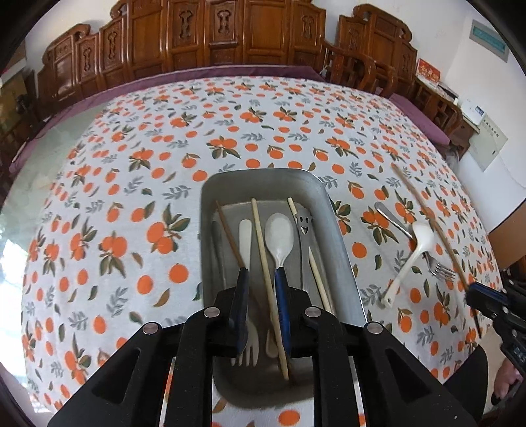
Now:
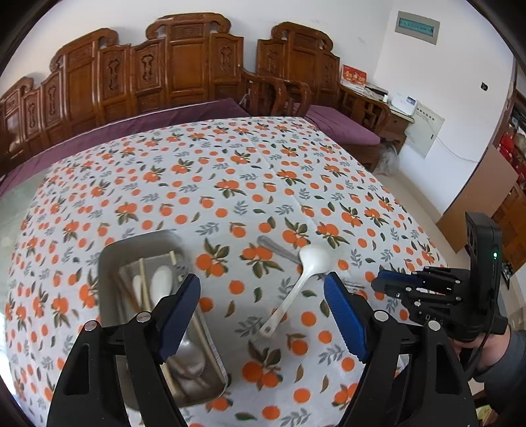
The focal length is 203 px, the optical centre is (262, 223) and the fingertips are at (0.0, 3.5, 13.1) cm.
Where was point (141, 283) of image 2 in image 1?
[254, 230]
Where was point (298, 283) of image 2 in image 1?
[412, 258]
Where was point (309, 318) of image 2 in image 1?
[416, 295]
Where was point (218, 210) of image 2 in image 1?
[334, 165]
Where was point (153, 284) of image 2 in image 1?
[271, 233]
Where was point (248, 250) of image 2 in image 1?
[367, 213]
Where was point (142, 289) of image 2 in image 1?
[256, 237]
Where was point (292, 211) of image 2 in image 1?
[399, 185]
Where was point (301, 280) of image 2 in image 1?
[414, 255]
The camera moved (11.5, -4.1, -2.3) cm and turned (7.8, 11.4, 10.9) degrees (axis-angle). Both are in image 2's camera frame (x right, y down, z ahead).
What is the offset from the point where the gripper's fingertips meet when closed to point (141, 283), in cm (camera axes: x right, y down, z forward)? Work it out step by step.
Same point in image 1: (254, 230)
Lens distortion: too large to triangulate
Depth by eye ≈ 23.1 cm
Right of the camera ≈ -16.4 cm
Down from the camera ≈ 8.2 cm
From the fingertips = (right, down, depth) - fingertips = (-16.4, 8.2, 23.1) - (0.0, 3.5, 13.1) = (-16.4, 4.7, 10.0) cm
Is that point where the fingertips would close? no
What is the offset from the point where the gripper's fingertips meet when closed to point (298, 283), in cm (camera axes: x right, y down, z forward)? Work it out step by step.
Same point in image 1: (412, 258)
Lens distortion: too large to triangulate
Depth by eye ≈ 27.0 cm
Right of the camera ≈ 5.0 cm
Down from the camera ≈ 8.4 cm
From the fingertips = (right, down, depth) - fingertips = (5.0, 8.4, 27.0) - (0.0, 3.5, 13.1) = (5.0, 4.9, 13.9) cm
Is that point where the fingertips would close? no
